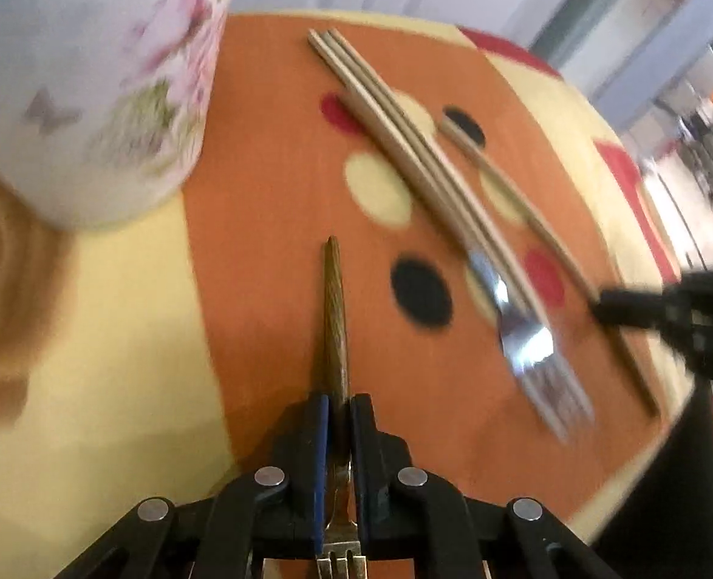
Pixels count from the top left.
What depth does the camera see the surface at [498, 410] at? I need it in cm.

14.5 cm

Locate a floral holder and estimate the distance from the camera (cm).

[97, 79], 6.3 cm

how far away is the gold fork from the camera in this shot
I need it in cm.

13.3 cm

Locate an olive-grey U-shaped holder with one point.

no olive-grey U-shaped holder visible

